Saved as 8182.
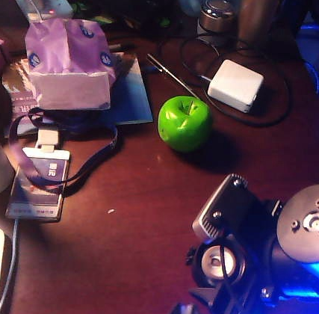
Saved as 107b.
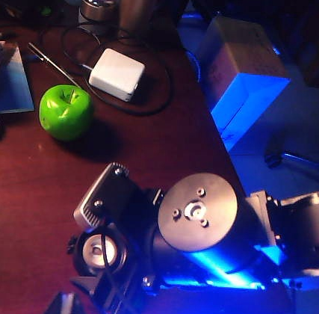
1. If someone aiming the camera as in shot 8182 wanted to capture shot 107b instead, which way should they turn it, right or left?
right
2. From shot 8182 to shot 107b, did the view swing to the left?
no
